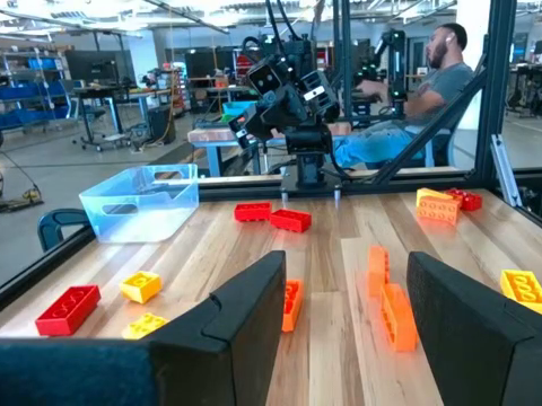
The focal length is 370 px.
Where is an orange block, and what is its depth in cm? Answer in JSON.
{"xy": [396, 309], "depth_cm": 35.3}
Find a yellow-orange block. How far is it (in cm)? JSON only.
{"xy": [522, 288], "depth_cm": 38.7}
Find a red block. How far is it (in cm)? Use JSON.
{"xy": [60, 321], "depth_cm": 37.0}
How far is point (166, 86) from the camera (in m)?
4.336
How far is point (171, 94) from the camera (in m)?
4.293
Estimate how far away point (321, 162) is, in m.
0.748
